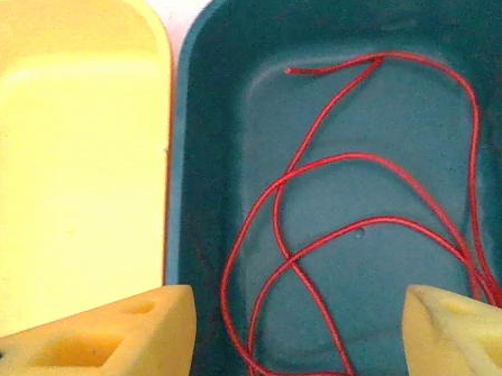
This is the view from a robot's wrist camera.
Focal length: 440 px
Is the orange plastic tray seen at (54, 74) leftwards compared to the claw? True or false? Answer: True
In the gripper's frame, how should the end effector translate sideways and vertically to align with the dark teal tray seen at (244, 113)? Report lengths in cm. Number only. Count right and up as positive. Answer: [-3.2, -2.5]
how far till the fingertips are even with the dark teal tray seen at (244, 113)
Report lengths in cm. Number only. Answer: 17.2
